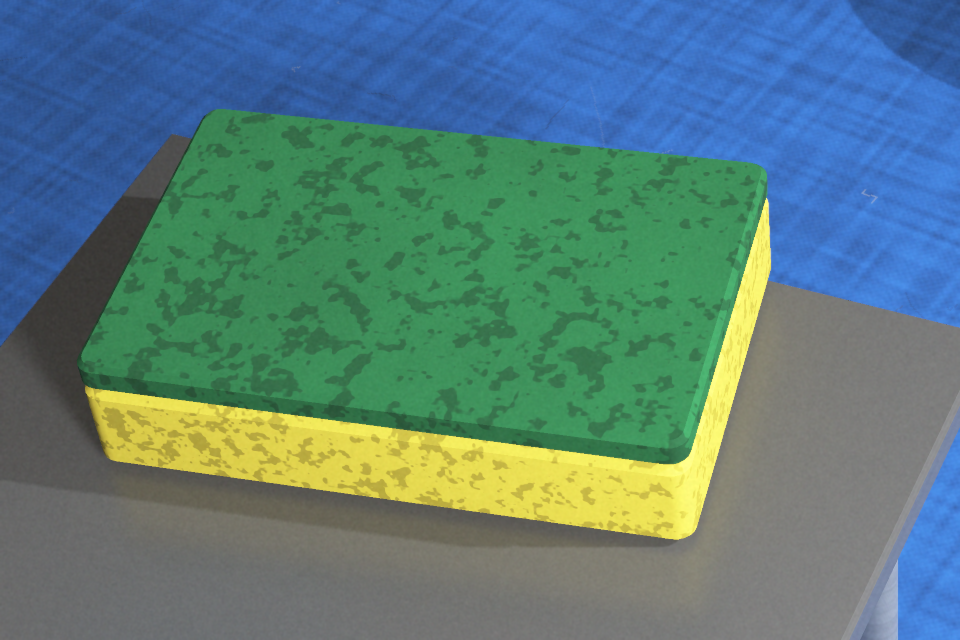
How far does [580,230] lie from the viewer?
0.488 m

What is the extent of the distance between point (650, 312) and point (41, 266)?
0.766ft

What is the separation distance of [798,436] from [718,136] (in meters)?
0.196

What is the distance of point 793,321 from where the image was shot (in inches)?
19.80

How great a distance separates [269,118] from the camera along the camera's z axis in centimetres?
52.0

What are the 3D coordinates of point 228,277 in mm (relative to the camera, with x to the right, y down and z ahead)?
(-46, -8, 489)

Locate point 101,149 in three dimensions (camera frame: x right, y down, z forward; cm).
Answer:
(-9.7, -4.4, 68.9)

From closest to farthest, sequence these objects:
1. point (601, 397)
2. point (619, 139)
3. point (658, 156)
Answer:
point (601, 397) < point (658, 156) < point (619, 139)

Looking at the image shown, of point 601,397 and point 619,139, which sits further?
point 619,139

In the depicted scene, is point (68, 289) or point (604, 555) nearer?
point (604, 555)

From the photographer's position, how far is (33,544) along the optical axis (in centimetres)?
48.4

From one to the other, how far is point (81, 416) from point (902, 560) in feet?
0.581

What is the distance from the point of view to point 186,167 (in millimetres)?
513

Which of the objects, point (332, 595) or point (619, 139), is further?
point (619, 139)

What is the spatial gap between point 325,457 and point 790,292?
0.097m

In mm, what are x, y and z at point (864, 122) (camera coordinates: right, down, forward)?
(95, -49, 665)

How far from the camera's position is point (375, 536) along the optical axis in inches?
18.75

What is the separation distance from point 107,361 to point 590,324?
8.6 centimetres

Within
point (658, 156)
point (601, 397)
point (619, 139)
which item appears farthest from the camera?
point (619, 139)

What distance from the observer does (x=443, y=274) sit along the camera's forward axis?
48.4cm

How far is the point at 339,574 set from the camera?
18.53 inches

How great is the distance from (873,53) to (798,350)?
0.204m

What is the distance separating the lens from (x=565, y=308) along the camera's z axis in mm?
474
